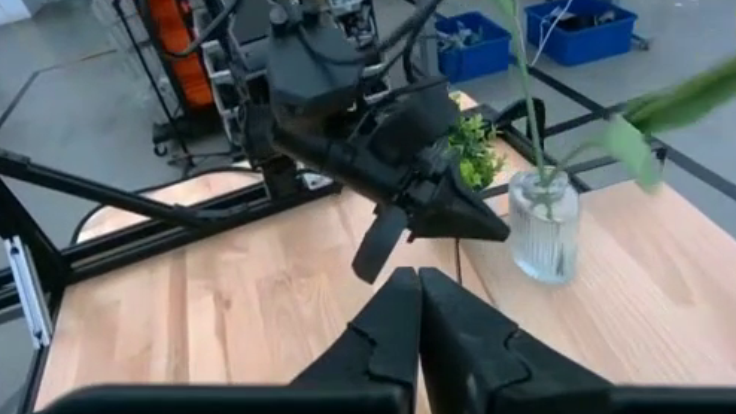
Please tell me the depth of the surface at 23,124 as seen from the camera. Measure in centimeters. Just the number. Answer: 335.8
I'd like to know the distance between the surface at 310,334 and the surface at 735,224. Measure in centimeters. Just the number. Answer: 170.6
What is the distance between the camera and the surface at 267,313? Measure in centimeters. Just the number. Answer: 60.0
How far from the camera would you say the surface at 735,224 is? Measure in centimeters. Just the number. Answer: 163.4
